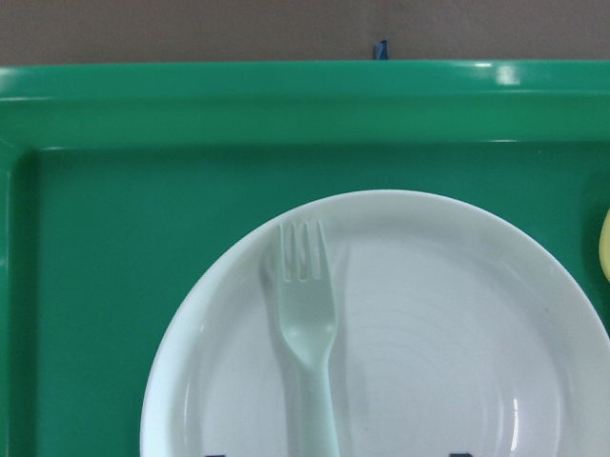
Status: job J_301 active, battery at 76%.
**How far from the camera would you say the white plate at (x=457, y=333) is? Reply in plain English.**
The picture puts the white plate at (x=457, y=333) at a depth of 18.0 centimeters.

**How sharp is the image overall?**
Slightly soft and a bit grainy

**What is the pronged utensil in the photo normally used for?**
Picking up and eating food

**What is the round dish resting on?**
It is resting on a green tray with a raised rim.

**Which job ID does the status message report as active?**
The active job is J_301.

